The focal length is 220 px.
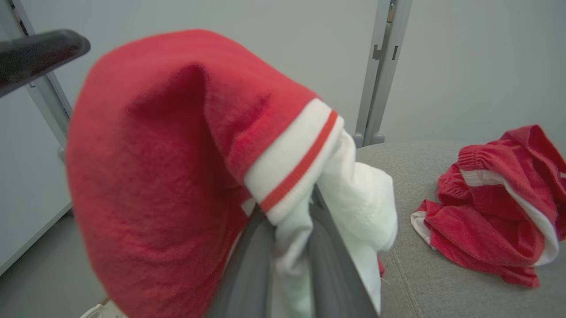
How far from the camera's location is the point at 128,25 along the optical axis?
0.644 metres

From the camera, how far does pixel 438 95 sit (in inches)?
26.32

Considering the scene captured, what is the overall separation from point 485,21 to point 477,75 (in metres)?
0.135

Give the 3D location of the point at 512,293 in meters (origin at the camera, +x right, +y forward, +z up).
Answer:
(0.222, 0.200, -0.115)

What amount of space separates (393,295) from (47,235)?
3.938 feet

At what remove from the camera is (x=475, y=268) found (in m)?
0.234

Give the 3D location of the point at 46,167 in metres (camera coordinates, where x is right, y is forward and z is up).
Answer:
(-0.812, 0.734, 0.026)

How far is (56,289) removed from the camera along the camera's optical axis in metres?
0.641

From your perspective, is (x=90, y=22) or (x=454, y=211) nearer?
(x=454, y=211)

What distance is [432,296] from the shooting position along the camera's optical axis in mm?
232

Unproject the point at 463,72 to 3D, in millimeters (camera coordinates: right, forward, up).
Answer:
(512, 609, 291)

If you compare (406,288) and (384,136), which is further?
(384,136)

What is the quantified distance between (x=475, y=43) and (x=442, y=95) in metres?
0.149

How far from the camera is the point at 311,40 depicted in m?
0.645

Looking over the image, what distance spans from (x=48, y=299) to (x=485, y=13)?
1435mm

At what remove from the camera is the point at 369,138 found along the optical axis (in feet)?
2.621

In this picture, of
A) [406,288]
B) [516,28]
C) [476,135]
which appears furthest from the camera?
[476,135]

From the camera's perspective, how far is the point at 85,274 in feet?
2.236

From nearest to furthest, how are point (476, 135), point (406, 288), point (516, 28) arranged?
point (406, 288)
point (516, 28)
point (476, 135)

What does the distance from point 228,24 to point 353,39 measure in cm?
36.1

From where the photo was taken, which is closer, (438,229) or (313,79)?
(438,229)

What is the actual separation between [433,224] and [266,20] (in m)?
0.651

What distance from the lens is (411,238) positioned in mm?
285
